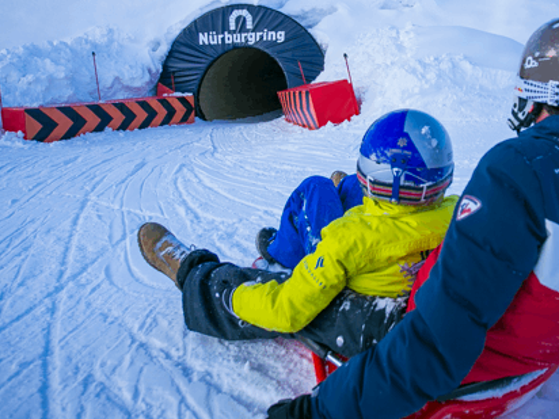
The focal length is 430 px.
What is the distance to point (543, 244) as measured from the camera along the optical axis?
3.17ft

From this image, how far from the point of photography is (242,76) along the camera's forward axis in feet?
42.9

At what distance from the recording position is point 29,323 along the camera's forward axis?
233 centimetres

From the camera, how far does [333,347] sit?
1.71 meters

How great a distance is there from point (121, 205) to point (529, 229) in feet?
12.3

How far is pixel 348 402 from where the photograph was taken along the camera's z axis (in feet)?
3.74

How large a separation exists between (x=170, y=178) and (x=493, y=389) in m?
4.16

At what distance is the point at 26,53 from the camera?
8.06m

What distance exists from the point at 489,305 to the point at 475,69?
730cm

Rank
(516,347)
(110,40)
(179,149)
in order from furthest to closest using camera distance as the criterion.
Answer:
(110,40)
(179,149)
(516,347)

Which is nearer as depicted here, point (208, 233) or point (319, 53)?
point (208, 233)

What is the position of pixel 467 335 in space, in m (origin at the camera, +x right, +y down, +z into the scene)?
(0.44, 0.29, 0.99)

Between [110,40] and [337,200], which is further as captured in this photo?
[110,40]

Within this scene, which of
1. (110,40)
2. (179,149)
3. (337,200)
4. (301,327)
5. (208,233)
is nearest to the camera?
(301,327)

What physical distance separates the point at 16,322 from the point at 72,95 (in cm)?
728

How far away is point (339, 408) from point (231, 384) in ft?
2.55

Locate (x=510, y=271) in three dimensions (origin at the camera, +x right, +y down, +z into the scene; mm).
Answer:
(524, 141, 953)

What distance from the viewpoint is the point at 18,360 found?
2.05 m

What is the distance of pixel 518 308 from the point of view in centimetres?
109

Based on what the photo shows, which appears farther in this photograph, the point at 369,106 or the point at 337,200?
the point at 369,106

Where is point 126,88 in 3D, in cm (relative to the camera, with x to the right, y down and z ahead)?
(-336, -268, 956)

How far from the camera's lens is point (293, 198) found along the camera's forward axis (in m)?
2.54

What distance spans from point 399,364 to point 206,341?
1.27 metres
